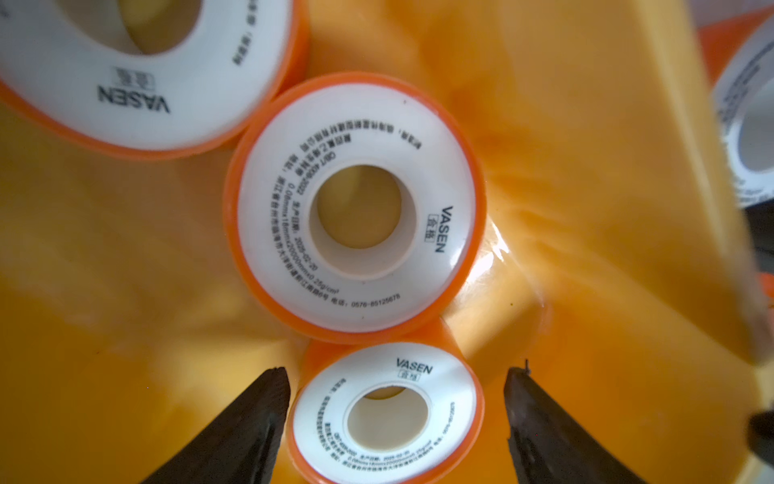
**How far do the fingertips need to slide left or right to match up with the orange sealing tape roll at (353, 296) in centimeters?**
Left by 1.1 centimetres.

**From the end effector's own viewpoint, up or down to point at the orange sealing tape roll at (353, 296)?**
Up.

